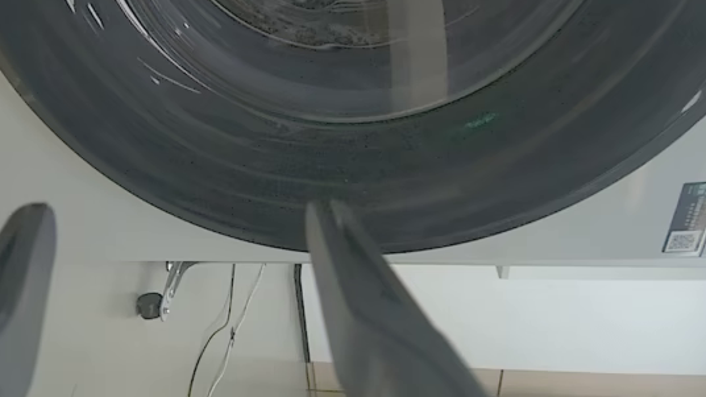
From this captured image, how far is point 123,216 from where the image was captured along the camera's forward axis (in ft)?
1.513

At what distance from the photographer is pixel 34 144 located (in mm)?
415

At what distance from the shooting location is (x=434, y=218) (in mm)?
442

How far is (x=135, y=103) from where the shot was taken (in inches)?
15.79

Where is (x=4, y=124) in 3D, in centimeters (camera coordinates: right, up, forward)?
(-23.6, 5.0, 40.1)

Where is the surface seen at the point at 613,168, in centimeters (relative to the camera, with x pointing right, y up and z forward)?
(14.0, 1.8, 40.5)

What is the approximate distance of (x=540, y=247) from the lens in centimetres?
47.3

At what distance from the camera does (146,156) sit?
0.410 meters

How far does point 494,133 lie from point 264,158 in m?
0.144

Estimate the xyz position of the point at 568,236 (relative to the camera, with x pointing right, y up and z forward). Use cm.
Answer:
(13.4, -2.3, 46.7)

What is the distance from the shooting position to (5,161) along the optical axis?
1.385 feet

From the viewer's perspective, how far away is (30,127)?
405 mm

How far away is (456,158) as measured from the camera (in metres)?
0.436

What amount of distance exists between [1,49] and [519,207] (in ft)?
1.069
